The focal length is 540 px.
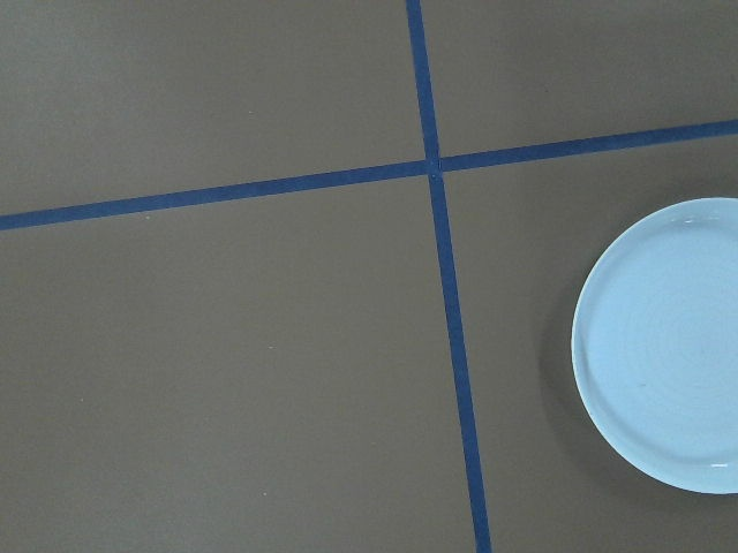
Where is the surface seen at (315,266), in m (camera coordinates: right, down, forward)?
(-0.037, -0.014, 0.374)

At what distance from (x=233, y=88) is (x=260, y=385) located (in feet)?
0.680

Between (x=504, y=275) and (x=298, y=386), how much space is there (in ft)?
0.525

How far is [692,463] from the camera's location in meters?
0.358

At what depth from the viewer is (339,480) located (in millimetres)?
371

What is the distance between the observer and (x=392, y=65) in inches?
14.71

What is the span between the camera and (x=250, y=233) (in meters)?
0.376

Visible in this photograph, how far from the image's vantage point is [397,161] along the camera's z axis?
1.223 ft

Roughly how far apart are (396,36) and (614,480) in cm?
33.7

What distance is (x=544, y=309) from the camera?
1.209 ft

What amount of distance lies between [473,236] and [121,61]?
27.5 centimetres

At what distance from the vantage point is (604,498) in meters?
0.365

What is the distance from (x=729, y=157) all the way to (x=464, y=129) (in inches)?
7.07

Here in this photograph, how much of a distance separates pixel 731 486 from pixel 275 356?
31.4 centimetres

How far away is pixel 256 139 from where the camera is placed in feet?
1.235

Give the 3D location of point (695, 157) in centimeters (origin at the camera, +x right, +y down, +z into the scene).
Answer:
(22.1, -8.8, 36.6)

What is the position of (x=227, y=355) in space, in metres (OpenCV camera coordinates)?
(-0.098, 0.048, 0.376)

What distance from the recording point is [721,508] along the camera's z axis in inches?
14.27
